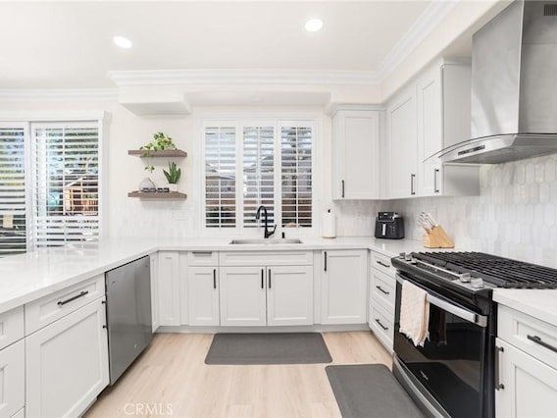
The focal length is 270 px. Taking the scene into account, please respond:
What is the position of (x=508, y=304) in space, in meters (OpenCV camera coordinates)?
(0.94, 0.39, 1.15)

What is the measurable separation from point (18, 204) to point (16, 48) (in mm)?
1836

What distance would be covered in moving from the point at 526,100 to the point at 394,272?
1340mm

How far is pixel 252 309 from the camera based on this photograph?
2.63m

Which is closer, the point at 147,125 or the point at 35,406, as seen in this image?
the point at 35,406

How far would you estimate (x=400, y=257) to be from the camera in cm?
197

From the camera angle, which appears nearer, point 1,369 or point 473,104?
point 1,369

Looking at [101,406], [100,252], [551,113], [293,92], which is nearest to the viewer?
[551,113]

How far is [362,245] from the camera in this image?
8.76 feet

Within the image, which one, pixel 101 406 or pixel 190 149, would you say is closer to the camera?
pixel 101 406

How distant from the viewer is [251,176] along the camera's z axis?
3318 millimetres

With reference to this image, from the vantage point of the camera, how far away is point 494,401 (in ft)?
3.98

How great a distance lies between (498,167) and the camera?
78.1 inches

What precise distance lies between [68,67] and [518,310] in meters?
3.94

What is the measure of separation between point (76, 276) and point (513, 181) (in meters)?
2.75

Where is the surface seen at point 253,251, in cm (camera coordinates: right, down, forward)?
(-25, 41, 262)

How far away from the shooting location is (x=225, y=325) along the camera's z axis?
2.62 metres

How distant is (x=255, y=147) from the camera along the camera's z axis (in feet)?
10.9

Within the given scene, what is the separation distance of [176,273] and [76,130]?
89.1 inches

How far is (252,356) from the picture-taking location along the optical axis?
230 centimetres

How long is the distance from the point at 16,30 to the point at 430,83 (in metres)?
3.38

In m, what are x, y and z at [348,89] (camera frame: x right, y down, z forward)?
(0.75, -1.30, 2.98)

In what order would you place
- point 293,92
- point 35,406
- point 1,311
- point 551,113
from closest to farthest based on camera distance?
point 1,311 < point 35,406 < point 551,113 < point 293,92
